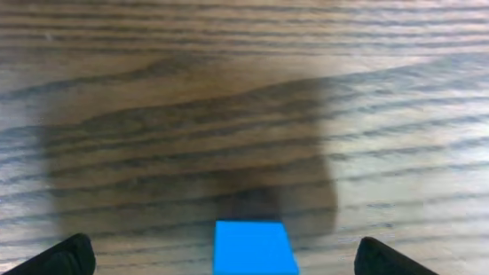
Which way is the blue cube @ (255, 265) from the fingertips, left or right, and how far (cm)? Roughly is fine.

right 1

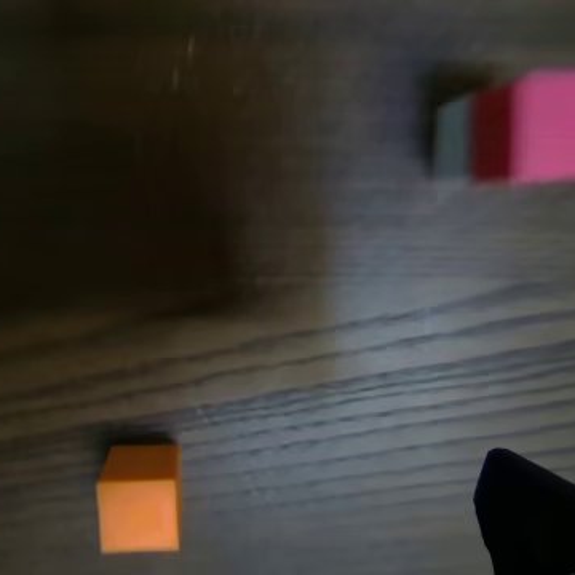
Which way is the small orange cube from the fingertips, left or right, and how far (cm)? Roughly is fine.

left 3

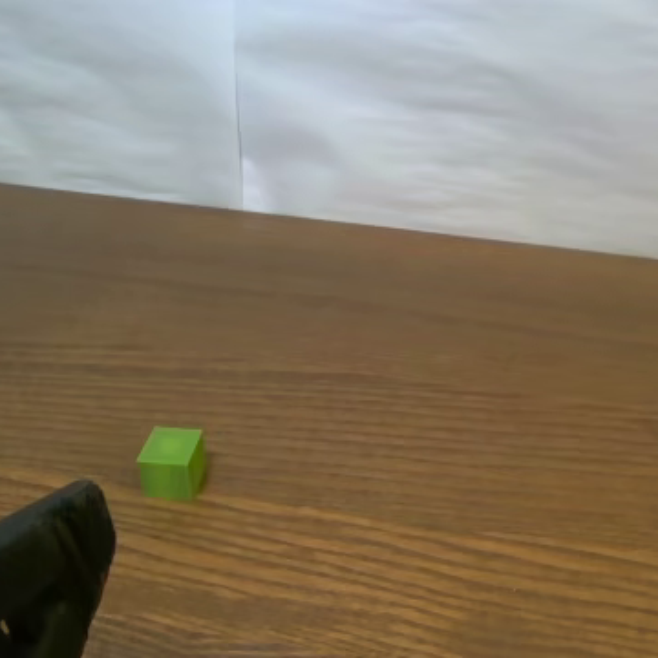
Which way is the green cube from the fingertips, left or right, and how far (cm)? Roughly is fine.

left 12

